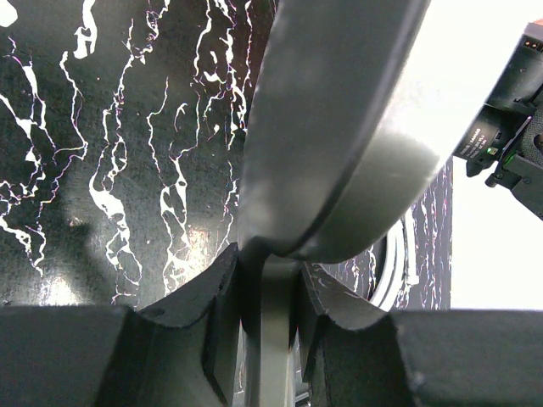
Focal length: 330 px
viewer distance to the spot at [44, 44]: 217 mm
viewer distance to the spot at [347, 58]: 66 mm
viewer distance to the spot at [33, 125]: 213 mm
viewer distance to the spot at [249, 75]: 345 mm
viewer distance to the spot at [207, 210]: 306 mm
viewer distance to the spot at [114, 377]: 34 mm
